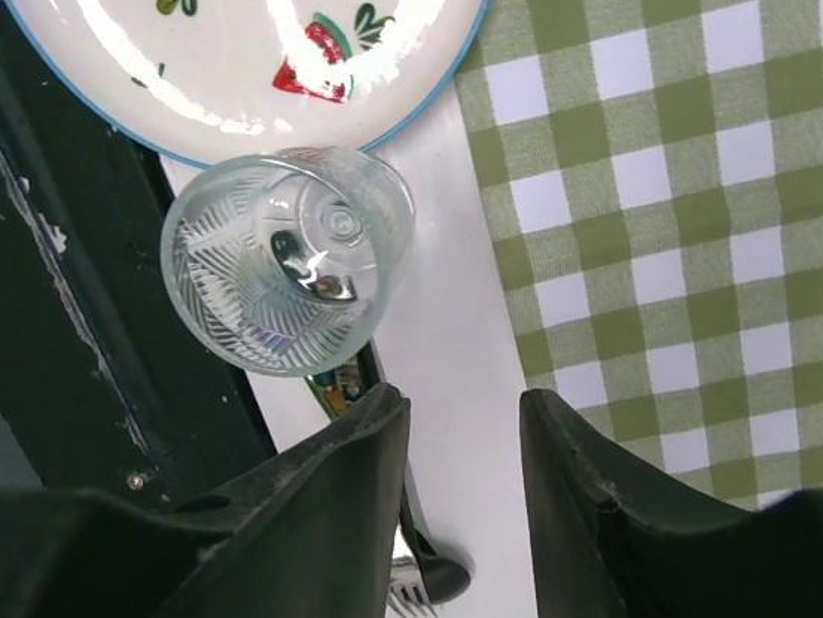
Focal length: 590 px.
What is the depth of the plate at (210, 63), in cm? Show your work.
Actual size ≈ 16.6 cm
Opposite edges: (51, 66), (456, 66)
Size in pixels = 456 − 51 = 405 px
Distance = focal length × actual size ÷ size in pixels = 590 × 16.6 ÷ 405 = 24.2 cm
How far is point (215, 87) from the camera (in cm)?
25.2
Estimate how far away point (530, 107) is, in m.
0.259
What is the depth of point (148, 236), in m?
0.283
